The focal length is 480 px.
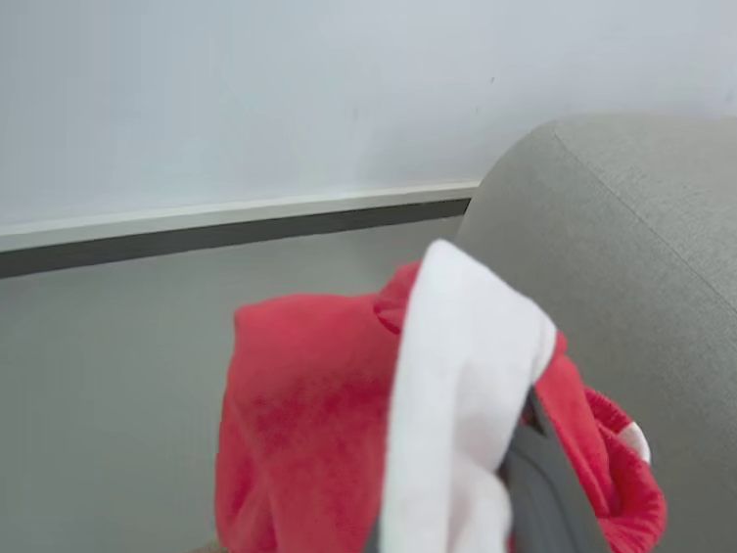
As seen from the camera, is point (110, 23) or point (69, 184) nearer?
point (110, 23)

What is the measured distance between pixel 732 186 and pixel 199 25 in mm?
552

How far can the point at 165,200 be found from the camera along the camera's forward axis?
649 millimetres

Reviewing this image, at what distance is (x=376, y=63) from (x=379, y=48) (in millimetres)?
18

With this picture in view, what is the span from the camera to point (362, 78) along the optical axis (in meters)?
0.639

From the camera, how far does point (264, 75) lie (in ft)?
1.927

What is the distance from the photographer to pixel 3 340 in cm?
57.5

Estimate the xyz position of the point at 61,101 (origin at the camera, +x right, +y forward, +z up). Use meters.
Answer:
(-0.287, 0.527, 0.165)

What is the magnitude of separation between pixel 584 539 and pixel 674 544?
461 millimetres

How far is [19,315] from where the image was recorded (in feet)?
1.965

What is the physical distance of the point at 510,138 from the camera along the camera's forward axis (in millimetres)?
825

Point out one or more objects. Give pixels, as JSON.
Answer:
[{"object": "clothing", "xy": [299, 441]}]

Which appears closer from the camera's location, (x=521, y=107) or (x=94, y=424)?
(x=94, y=424)

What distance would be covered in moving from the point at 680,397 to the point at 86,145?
635 mm

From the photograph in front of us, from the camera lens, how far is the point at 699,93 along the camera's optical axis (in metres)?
0.960

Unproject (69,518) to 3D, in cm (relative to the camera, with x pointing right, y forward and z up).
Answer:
(-26.5, 45.5, -21.6)

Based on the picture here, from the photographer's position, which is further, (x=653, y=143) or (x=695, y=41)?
(x=695, y=41)

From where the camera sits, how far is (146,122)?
0.574 metres
